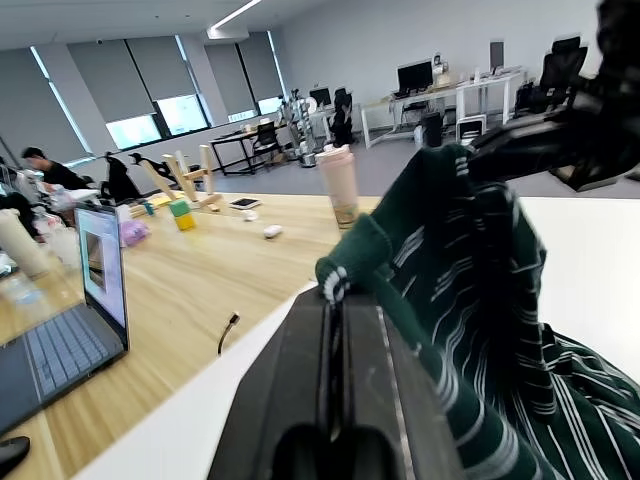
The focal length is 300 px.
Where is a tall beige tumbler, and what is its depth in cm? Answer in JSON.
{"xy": [338, 185], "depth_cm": 66.9}
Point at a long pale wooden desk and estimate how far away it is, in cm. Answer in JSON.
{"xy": [200, 271], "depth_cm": 68.0}
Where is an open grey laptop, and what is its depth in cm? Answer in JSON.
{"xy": [71, 330], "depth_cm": 56.4}
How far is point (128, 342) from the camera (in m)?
0.49
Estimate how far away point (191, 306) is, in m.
0.57
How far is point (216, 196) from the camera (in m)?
1.19
